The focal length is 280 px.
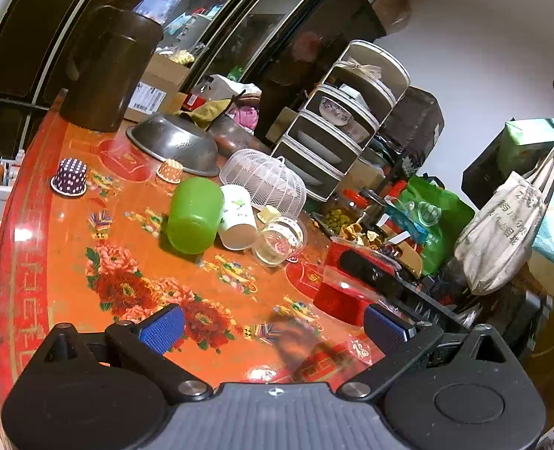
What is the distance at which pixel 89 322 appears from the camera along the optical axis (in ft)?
0.529

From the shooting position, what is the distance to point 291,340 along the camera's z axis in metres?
0.293

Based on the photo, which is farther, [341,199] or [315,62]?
[315,62]

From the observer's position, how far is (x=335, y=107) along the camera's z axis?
0.689 m

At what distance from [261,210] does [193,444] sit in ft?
1.711

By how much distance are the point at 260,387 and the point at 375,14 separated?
196.6cm

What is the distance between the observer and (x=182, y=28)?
34.74 inches

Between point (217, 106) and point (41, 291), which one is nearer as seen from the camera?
point (41, 291)

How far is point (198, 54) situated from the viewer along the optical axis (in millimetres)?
659

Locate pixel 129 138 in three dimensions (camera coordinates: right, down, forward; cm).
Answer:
(-31.0, -18.8, 50.4)

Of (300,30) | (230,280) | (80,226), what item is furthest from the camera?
(300,30)

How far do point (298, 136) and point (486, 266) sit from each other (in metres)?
0.662

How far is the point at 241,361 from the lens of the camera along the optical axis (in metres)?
0.226

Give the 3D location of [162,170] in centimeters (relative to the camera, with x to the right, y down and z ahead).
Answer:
(-19.2, -9.4, 43.4)

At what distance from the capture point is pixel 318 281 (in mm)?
473

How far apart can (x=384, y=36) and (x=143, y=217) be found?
1.977 metres

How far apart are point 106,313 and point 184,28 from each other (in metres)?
1.168

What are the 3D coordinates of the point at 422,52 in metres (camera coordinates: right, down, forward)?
(0.941, -1.134, 1.356)

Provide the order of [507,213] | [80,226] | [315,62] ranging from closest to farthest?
1. [80,226]
2. [507,213]
3. [315,62]

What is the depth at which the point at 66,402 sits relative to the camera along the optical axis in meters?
0.039

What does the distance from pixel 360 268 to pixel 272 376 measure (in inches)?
5.17

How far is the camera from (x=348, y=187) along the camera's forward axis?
3.839 feet

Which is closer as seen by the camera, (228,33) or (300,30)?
(228,33)
